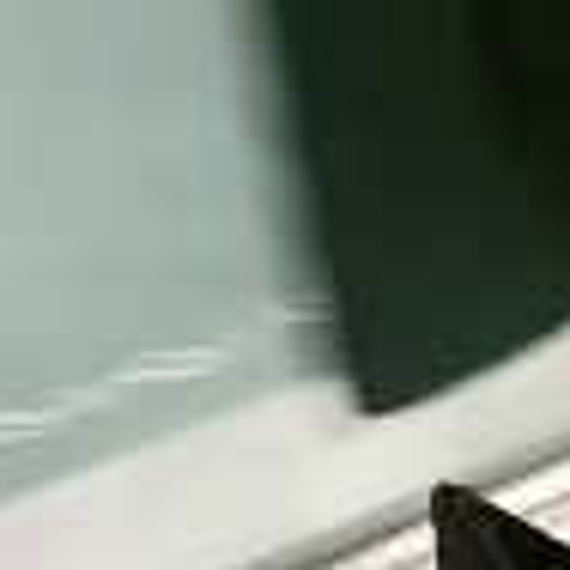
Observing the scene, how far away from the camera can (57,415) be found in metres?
0.307

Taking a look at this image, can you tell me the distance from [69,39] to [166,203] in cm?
4.1

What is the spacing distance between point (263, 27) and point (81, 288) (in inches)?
2.51

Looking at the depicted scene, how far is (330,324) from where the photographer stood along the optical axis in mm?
327

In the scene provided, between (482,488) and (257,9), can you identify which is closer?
(257,9)

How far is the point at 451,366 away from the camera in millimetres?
348

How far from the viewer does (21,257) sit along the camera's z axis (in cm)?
28.6

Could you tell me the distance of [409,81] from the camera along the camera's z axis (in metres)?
0.305

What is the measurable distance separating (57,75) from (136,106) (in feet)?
0.058

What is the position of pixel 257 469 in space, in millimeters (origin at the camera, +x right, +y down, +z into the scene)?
(-6, 43, 338)

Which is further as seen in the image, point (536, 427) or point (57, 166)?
point (536, 427)

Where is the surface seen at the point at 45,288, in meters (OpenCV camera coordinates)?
(-0.048, 0.001, 0.292)

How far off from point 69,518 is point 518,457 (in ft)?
0.390

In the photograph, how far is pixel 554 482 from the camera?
380 millimetres

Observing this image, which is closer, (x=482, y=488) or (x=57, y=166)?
(x=57, y=166)

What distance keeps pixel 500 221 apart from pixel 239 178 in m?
0.067

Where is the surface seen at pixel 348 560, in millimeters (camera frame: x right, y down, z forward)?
(16, 69, 363)

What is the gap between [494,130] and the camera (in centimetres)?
31.9

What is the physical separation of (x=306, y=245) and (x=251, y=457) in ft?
0.179

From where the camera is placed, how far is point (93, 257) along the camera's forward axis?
0.293m

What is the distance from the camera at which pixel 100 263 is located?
294mm
